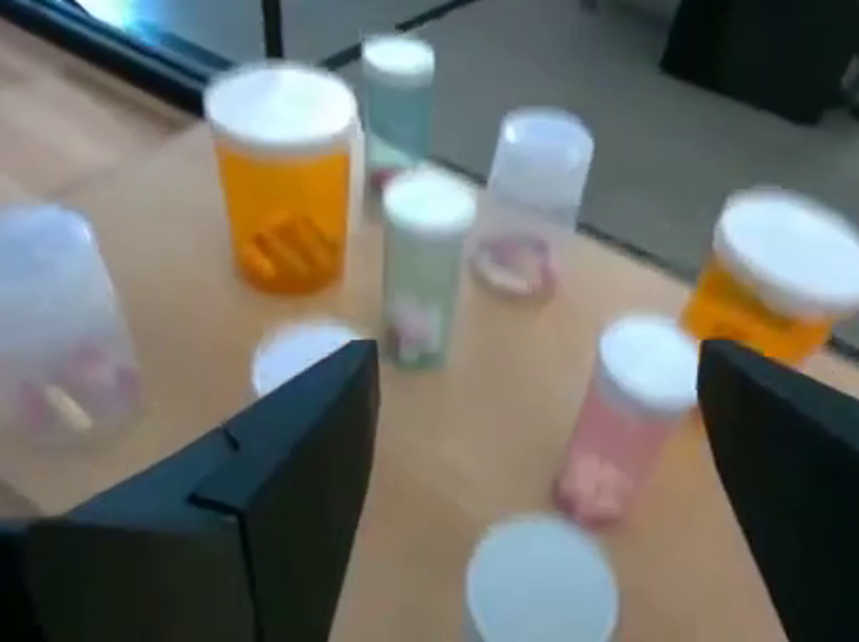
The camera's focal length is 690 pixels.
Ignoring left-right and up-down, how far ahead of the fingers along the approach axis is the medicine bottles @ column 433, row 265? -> ~9 cm
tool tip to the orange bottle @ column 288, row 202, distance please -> ~13 cm
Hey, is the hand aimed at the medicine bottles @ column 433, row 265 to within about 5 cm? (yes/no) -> yes
